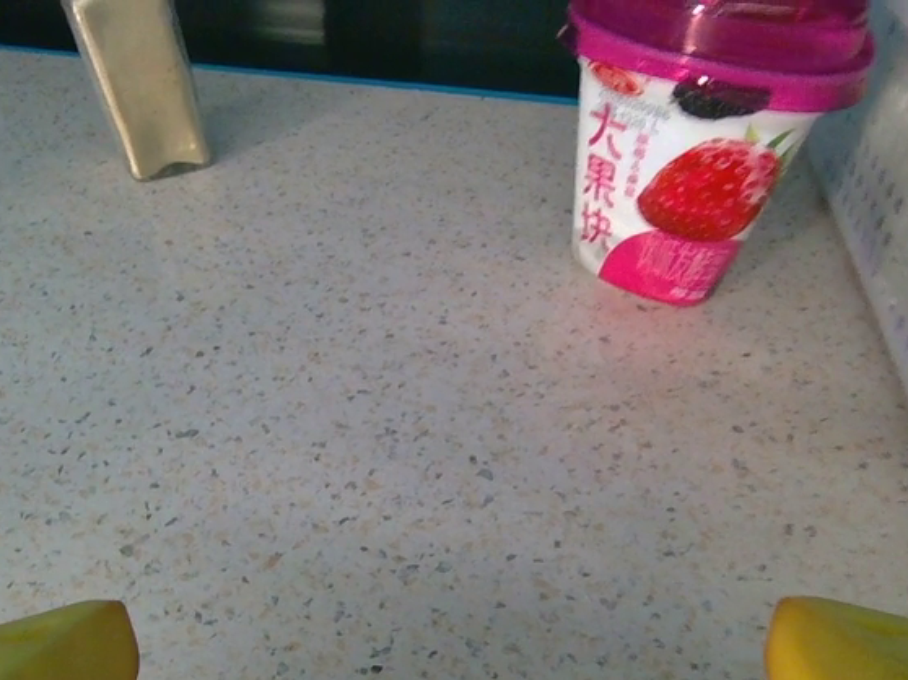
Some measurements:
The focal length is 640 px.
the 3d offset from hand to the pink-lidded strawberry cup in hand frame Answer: 8.4 cm right, 5.2 cm up, 15.1 cm forward
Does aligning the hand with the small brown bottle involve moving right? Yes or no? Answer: no
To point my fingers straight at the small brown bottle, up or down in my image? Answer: up
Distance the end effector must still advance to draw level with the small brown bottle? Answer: about 25.3 cm
